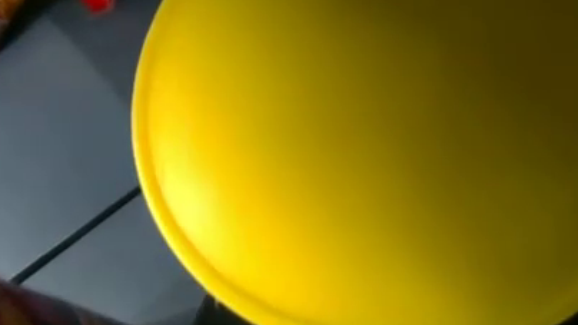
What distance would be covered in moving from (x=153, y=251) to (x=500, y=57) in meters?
0.279

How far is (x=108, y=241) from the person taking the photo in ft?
1.031

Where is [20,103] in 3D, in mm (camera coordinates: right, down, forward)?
(-196, -43, 372)

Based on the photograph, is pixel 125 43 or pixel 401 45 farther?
pixel 125 43

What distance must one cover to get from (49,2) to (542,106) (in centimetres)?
44.8

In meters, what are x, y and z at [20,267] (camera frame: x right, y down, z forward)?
(-0.165, 0.065, 0.313)

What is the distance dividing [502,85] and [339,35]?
2.3 cm

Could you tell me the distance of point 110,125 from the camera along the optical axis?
1.168 feet

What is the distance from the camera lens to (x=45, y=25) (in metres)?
0.408

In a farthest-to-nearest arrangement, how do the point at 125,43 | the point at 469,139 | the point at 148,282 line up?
1. the point at 125,43
2. the point at 148,282
3. the point at 469,139

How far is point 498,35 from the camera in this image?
62 millimetres

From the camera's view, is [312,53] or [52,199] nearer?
[312,53]

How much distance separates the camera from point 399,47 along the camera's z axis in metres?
0.064

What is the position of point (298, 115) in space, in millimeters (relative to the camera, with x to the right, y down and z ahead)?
(1, -6, 65)

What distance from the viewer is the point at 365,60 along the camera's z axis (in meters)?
0.064

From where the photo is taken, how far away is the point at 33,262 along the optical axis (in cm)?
31.4

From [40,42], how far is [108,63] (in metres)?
0.063

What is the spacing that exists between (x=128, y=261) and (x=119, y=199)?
0.146 feet

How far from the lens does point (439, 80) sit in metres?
0.062

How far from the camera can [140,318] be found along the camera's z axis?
28.8 centimetres

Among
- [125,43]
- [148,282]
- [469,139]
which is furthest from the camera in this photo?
[125,43]
